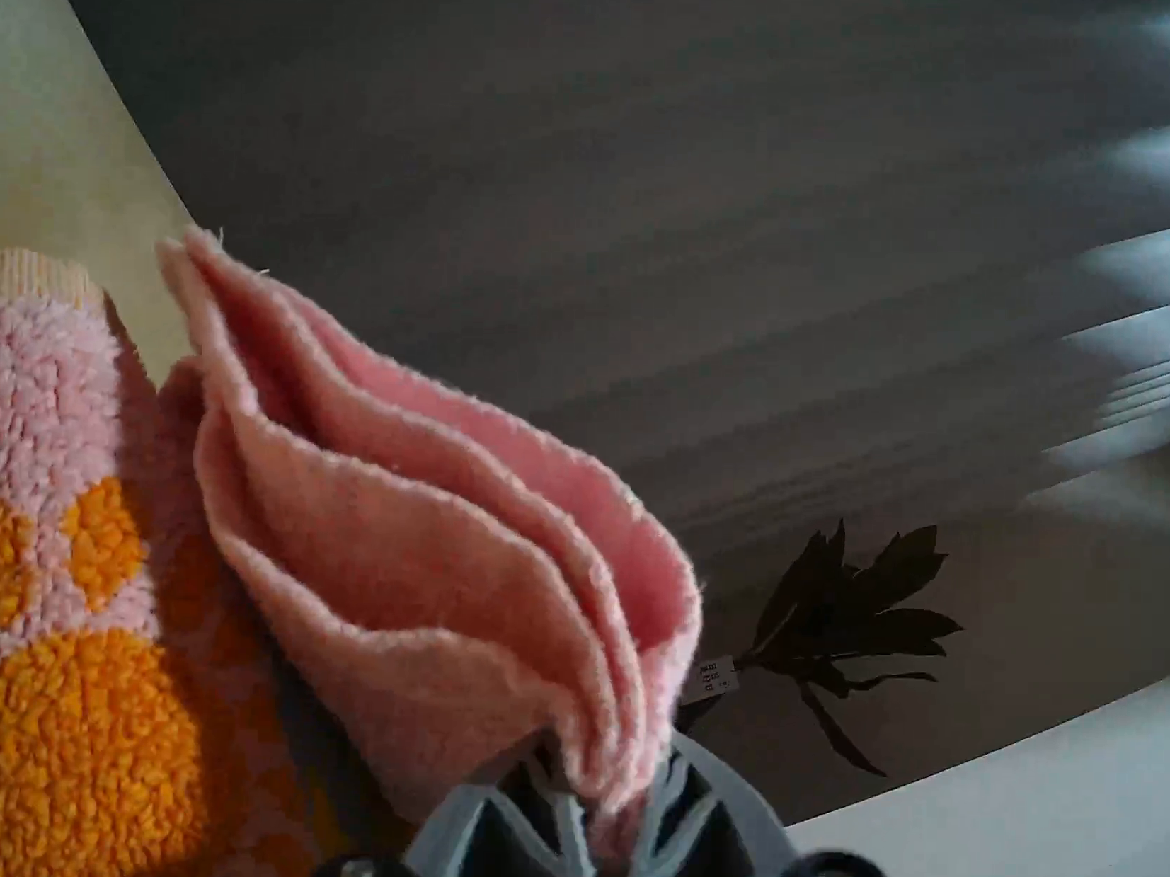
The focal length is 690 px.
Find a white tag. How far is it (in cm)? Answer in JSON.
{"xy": [716, 675], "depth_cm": 136.2}
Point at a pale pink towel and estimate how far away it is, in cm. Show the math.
Location: (464, 582)
Edges: (313, 687), (479, 402)
Span in pixels = sqrt((479 - 313)^2 + (687 - 402)^2) = 330 px
Actual span ≈ 6.0 cm
Distance from the camera = focal length * actual span / span in pixels = 690 * 6.0 / 330 = 12.5 cm
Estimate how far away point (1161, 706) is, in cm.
94.5
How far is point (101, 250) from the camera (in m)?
0.20
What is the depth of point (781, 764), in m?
1.38
